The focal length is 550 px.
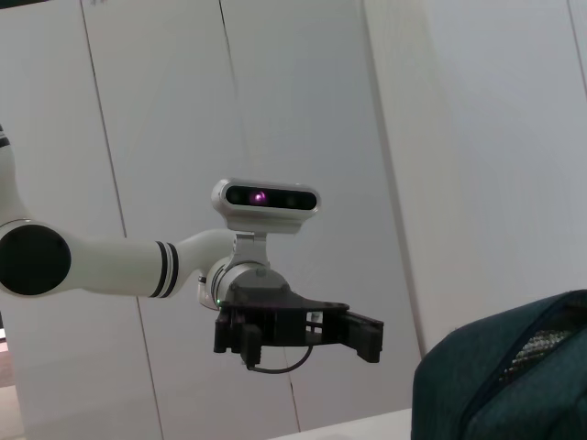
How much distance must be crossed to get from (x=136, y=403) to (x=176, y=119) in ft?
2.607

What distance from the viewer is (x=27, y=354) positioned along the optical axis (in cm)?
153.2

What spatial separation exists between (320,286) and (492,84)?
0.797m

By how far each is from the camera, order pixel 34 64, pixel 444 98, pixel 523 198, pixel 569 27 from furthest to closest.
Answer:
pixel 34 64
pixel 444 98
pixel 523 198
pixel 569 27

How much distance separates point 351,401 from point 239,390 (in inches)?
12.45

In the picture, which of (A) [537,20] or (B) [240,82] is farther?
(B) [240,82]

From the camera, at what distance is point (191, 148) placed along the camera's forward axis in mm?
1532

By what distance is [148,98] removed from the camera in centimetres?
152.4

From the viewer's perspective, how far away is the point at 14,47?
1506mm

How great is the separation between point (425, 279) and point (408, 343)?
0.236 meters

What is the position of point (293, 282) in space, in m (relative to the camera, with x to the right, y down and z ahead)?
(-0.018, 0.170, 1.553)

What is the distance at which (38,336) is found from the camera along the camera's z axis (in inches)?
60.30

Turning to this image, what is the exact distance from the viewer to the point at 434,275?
1.366 metres

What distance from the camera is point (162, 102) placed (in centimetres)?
152.6

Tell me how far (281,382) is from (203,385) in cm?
21.7

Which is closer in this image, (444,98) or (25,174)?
(444,98)

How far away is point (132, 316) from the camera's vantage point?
1.541 m

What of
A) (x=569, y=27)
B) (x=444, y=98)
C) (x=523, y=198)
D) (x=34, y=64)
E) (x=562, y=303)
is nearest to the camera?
(x=562, y=303)

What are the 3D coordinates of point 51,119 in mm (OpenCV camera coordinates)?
(-669, -278, 1515)

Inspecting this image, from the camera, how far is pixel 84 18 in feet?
4.970

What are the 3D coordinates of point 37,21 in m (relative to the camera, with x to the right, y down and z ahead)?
(-0.705, -0.541, 1.508)

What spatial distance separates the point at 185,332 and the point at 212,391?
18.3 centimetres

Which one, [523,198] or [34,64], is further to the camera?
[34,64]
